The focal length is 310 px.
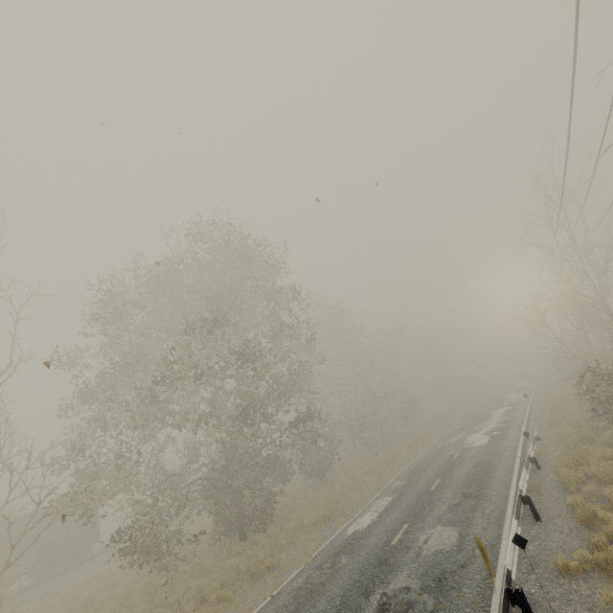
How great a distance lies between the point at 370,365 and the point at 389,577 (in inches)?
1258

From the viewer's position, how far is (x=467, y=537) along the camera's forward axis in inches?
382

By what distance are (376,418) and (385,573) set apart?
24194 mm

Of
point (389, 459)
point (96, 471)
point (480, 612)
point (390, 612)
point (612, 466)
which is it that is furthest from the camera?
point (389, 459)

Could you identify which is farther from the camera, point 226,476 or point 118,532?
point 226,476

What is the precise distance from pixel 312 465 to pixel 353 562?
16.2 meters

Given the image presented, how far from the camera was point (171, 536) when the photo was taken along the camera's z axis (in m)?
12.9

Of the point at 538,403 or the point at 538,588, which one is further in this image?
the point at 538,403

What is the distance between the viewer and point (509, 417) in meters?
25.6

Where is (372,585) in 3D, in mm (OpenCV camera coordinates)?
(1885, 8021, 8805)

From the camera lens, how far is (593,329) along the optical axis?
30.6 metres

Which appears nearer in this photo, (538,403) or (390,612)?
(390,612)

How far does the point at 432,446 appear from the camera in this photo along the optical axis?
24.6m

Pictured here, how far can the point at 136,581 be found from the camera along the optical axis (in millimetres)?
17312

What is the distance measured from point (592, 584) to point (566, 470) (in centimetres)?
673

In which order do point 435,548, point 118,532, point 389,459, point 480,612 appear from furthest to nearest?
1. point 389,459
2. point 118,532
3. point 435,548
4. point 480,612

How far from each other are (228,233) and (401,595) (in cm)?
1788

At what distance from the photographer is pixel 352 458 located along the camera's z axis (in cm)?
3045

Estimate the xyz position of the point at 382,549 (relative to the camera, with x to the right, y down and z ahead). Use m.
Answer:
(2.66, 8.47, 10.70)

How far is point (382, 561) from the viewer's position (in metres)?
9.88

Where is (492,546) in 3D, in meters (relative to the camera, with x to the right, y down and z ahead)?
(5.40, 6.96, 8.89)
